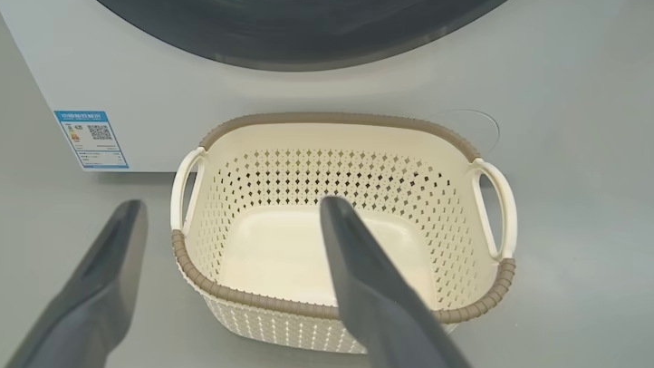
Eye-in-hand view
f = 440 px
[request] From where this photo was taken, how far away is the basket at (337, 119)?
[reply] Approximately 48.9 cm
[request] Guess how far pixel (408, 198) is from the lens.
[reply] Approximately 54.9 cm
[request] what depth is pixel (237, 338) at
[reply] Approximately 46.5 cm
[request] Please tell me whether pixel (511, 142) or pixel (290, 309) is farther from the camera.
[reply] Pixel (511, 142)
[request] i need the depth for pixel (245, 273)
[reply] Approximately 50.5 cm
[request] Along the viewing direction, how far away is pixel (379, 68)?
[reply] Approximately 45.5 cm
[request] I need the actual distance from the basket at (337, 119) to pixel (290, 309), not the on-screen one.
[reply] Approximately 23.4 cm
